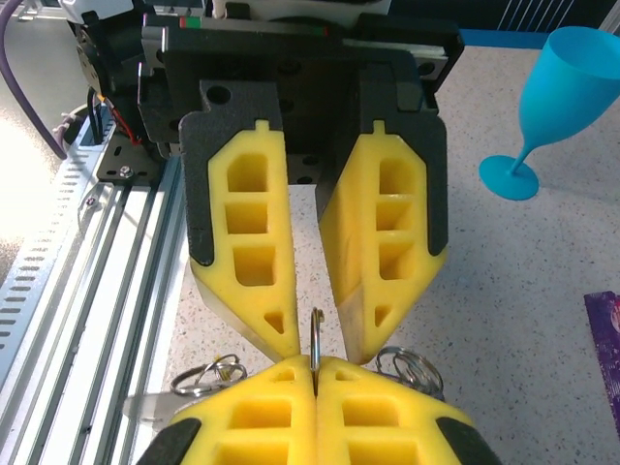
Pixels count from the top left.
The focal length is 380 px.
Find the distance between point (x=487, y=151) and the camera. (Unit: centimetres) 49.9
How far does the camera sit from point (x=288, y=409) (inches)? 2.8
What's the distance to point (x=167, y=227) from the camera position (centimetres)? 40.6
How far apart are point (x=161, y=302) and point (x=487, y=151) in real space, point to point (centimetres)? 43.8
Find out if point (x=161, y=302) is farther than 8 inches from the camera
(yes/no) Yes
